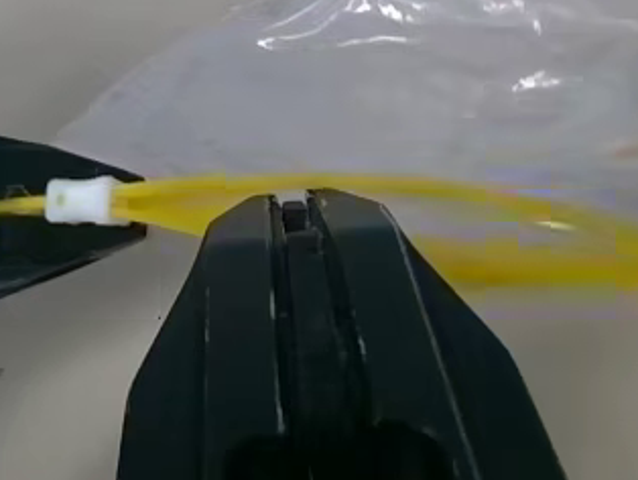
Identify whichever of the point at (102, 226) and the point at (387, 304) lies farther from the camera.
point at (102, 226)
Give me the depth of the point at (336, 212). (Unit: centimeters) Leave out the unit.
8.3
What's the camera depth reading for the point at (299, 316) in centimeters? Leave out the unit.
7.2
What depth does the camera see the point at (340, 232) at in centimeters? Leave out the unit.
7.8
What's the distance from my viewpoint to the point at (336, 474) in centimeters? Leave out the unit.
6.6
